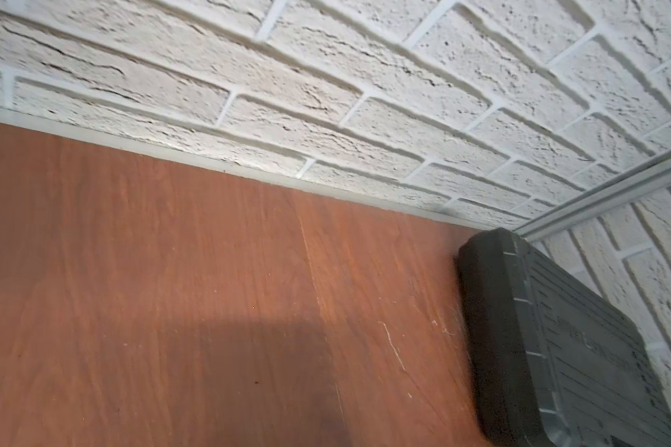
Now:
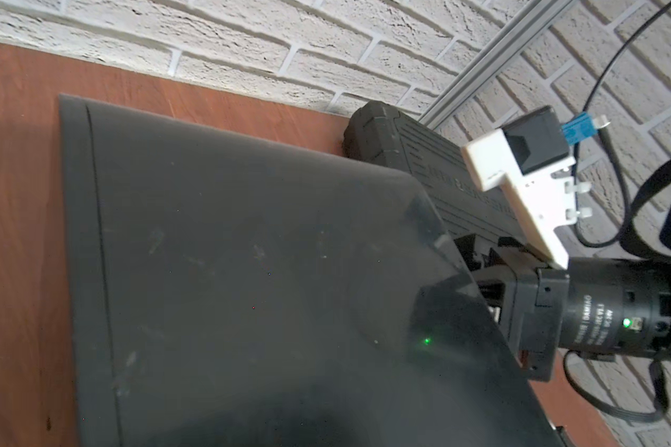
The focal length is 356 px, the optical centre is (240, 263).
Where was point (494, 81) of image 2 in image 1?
[627, 208]
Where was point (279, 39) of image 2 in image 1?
[415, 154]
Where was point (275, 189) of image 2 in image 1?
out of view
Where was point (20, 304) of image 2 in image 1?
out of view
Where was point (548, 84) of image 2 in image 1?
out of view
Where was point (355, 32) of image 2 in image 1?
[495, 152]
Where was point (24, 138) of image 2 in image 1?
[174, 276]
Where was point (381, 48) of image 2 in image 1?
[515, 166]
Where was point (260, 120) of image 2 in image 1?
[380, 236]
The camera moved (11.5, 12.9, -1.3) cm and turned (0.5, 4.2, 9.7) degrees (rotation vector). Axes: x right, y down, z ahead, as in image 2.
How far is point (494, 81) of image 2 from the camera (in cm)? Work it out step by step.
Match in image 1: (627, 208)
Lens distortion: small, but non-square pixels can throw off triangulation
Estimated depth ≈ 67.4 cm
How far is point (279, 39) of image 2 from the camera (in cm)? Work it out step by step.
Match in image 1: (415, 154)
Lens distortion: small, but non-square pixels can throw off triangulation
Estimated depth ≈ 49.0 cm
